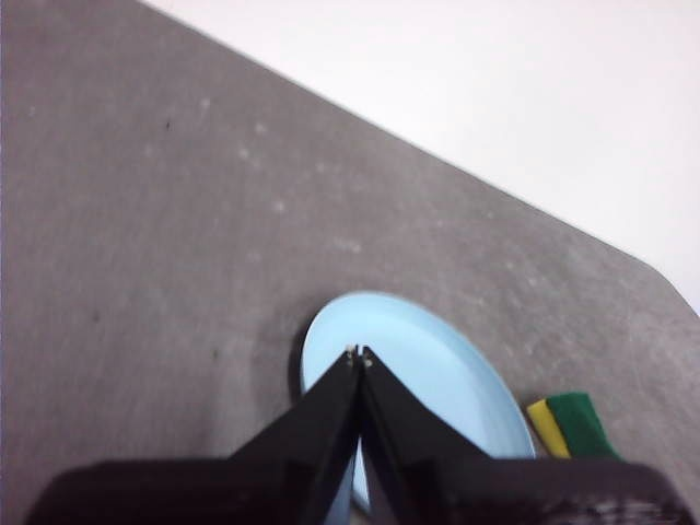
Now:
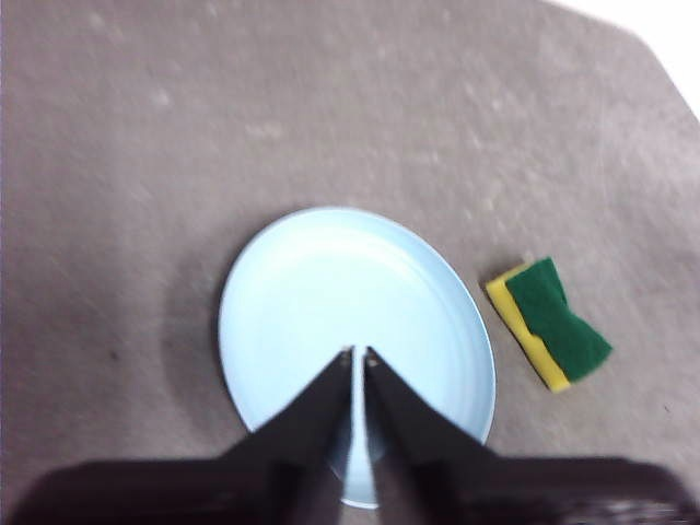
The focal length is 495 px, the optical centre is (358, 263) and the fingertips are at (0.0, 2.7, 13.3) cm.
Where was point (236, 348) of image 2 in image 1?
[309, 379]
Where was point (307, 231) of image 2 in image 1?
[371, 308]
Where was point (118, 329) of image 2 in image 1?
[222, 337]
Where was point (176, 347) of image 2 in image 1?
[262, 365]
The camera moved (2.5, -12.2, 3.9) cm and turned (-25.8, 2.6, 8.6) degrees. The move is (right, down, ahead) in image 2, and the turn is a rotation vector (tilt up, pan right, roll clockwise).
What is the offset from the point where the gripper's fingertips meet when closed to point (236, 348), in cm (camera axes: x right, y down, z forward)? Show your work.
Same point in image 1: (309, 379)
Lens distortion: small
With the camera's turn undone = (309, 379) rotated by (25.8, -2.6, -8.6) degrees = (287, 161)
Disparity in y = 161 - 348 = -187 px
Pixels from centre = 161 - 263 = -102 px
Depth = (focal length * move down - pixels from centre * move ahead) / disparity = (495 * (-12.2) - (-102) * 3.9) / (-187) = (-6039 - (-397.8)) / (-187) = -5641.2 / (-187) = 30.2 cm
Right of the camera = (x - centre x) * depth / focal length = (236 - 358) * 30.2 / 495 = -7.4 cm
Down from the camera = (y - centre y) * depth / focal length = (348 - 263) * 30.2 / 495 = 5.2 cm
From the fingertips = (right, down, depth) - fingertips = (-7.4, 5.2, 30.2) - (0.0, 2.7, 13.3) = (-7.4, 2.5, 16.9) cm
If I closed now, would that point be between the fingertips? no
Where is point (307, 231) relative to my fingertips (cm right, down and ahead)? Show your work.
Same point in image 1: (371, 308)
Lens distortion: small
With the camera's turn undone = (371, 308) rotated by (25.8, -2.6, -8.6) degrees = (338, 77)
Disparity in y = 77 - 231 = -154 px
Pixels from centre = 77 - 263 = -186 px
Depth = (focal length * move down - pixels from centre * move ahead) / disparity = (495 * (-12.2) - (-186) * 3.9) / (-154) = (-6039 - (-725.4)) / (-154) = -5313.6 / (-154) = 34.5 cm
Right of the camera = (x - centre x) * depth / focal length = (307 - 358) * 34.5 / 495 = -3.6 cm
Down from the camera = (y - centre y) * depth / focal length = (231 - 263) * 34.5 / 495 = -2.2 cm
From the fingertips = (right, down, depth) - fingertips = (-3.6, -2.2, 34.5) - (0.0, 2.7, 13.3) = (-3.6, -4.9, 21.2) cm
If I closed now, would that point be between the fingertips? no
